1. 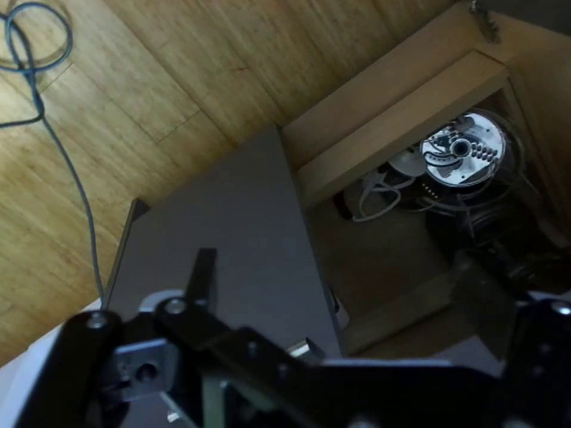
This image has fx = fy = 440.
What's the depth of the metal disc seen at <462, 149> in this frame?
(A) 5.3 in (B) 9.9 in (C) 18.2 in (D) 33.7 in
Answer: D
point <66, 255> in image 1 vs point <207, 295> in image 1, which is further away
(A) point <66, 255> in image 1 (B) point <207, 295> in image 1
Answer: A
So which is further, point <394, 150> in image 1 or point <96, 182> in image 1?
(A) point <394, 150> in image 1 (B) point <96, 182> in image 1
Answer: B
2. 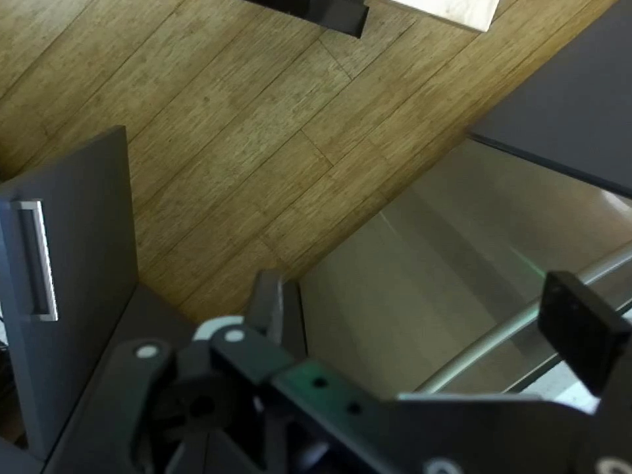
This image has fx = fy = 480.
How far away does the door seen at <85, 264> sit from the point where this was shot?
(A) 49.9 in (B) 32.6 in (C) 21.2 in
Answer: B
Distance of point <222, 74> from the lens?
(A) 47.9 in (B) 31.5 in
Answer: A
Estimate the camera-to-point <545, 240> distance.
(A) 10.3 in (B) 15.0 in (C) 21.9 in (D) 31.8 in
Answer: D
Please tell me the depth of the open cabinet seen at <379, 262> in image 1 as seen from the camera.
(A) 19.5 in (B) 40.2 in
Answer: B
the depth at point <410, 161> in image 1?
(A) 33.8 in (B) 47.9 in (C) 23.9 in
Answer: A
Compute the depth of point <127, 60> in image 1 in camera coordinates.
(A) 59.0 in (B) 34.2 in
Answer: B
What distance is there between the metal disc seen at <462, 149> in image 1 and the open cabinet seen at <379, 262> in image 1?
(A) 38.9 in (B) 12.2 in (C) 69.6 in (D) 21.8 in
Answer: B
